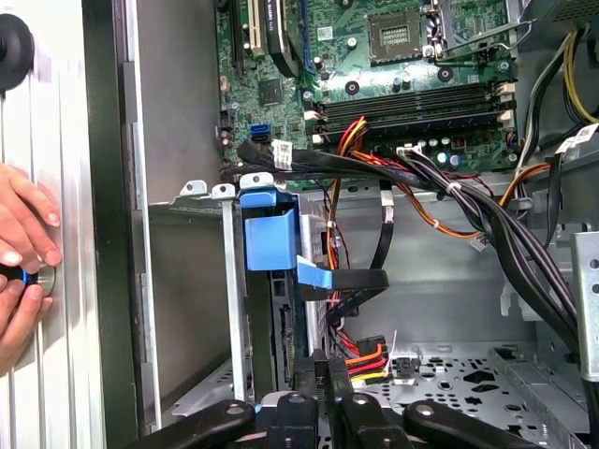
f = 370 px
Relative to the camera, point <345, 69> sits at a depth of 314 millimetres.
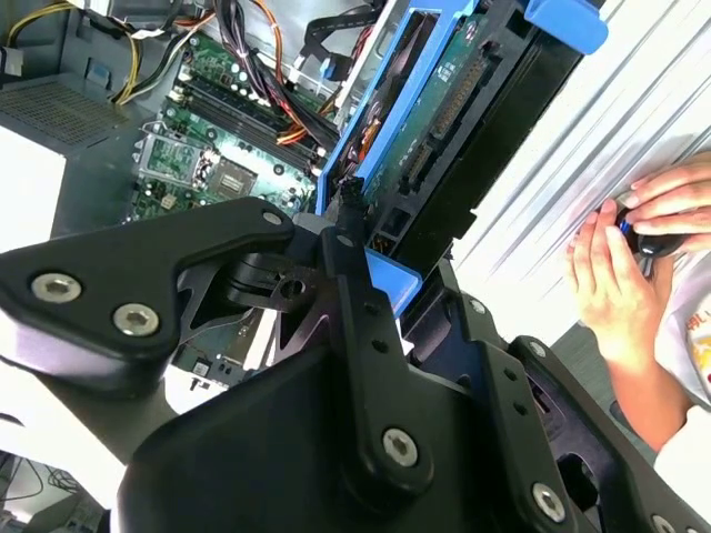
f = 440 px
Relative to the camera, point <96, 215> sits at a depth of 423 millimetres.
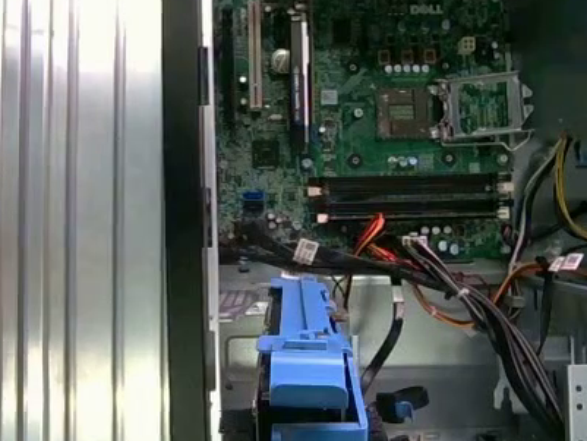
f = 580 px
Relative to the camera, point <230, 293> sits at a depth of 441 millimetres.
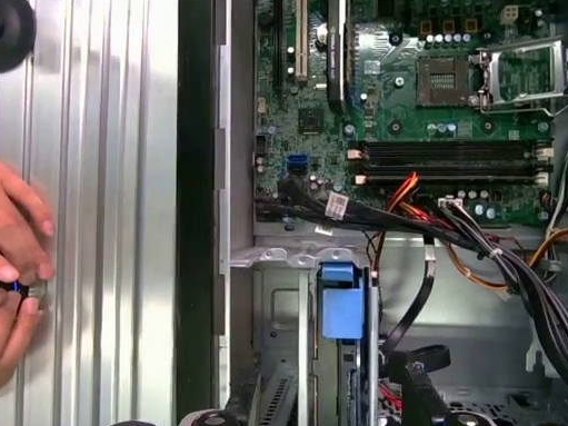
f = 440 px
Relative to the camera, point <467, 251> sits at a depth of 369 millimetres.
